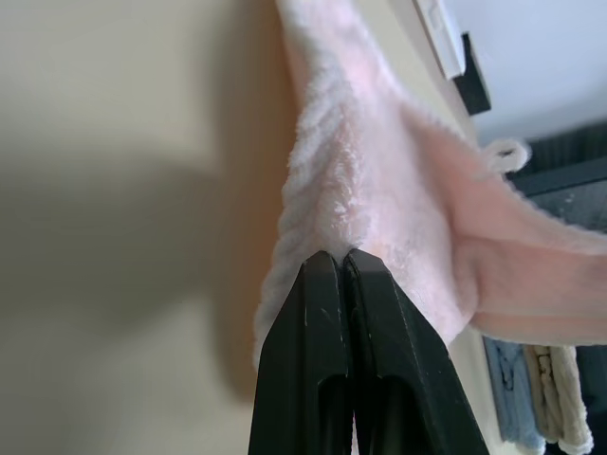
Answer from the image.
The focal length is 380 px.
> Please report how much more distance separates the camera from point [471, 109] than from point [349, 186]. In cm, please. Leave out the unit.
60.5
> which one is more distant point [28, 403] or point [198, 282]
point [198, 282]
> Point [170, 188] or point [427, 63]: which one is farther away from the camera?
point [427, 63]
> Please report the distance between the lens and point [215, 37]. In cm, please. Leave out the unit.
12.4
